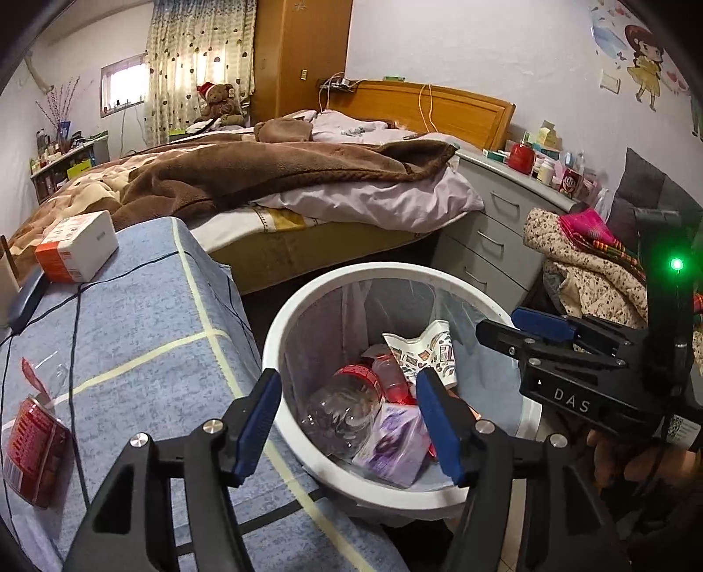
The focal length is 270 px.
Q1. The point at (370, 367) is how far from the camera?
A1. 33.5 centimeters

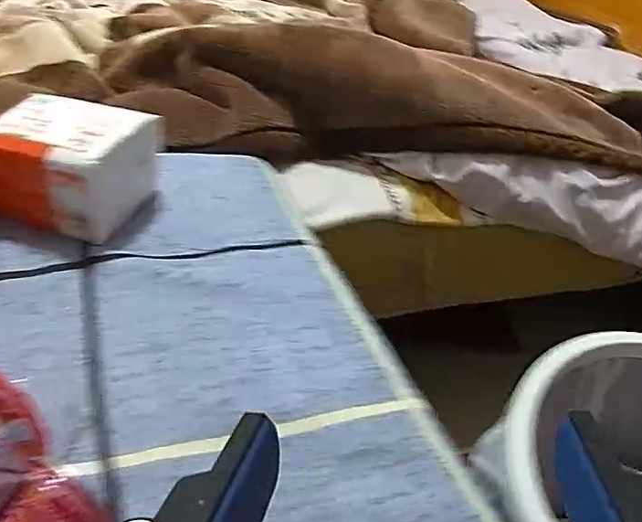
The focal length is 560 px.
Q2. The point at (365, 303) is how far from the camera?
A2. 74.5 centimeters

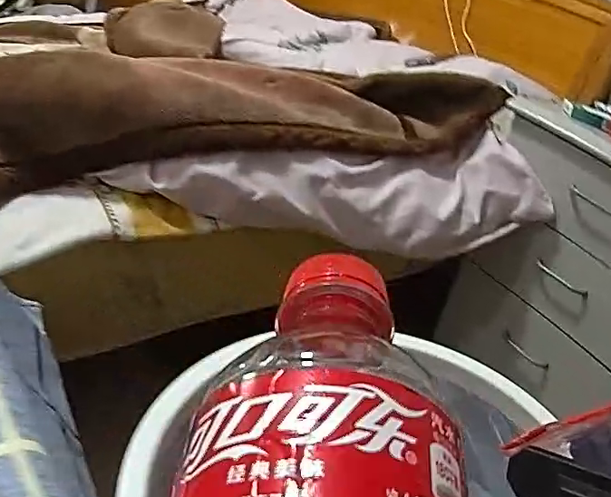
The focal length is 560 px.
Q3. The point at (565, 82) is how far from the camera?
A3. 109.8 centimeters

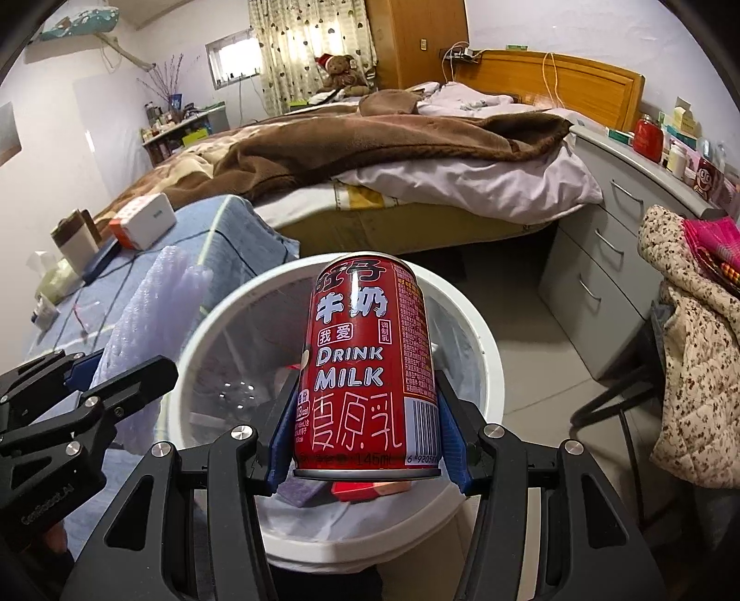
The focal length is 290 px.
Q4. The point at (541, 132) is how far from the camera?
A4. 53.1 centimeters

